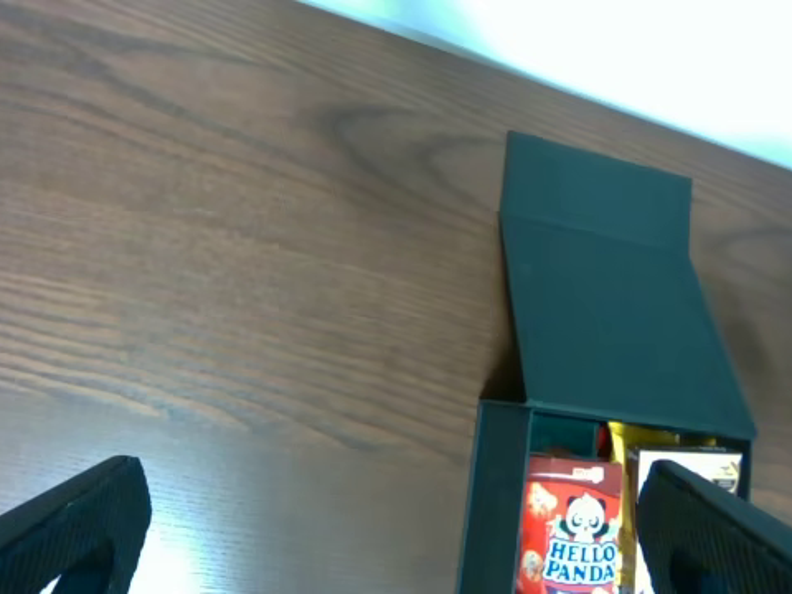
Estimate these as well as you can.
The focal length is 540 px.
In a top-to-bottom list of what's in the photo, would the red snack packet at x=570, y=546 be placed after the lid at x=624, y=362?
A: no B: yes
B

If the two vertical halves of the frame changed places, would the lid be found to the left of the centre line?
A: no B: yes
B

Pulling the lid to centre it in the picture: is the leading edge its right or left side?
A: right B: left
B

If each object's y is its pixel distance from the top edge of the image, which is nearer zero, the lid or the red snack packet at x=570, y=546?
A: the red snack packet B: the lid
B

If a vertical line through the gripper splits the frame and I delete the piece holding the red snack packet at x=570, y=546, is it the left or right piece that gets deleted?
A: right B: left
A

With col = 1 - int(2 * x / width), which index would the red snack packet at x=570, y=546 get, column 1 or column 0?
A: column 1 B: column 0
B

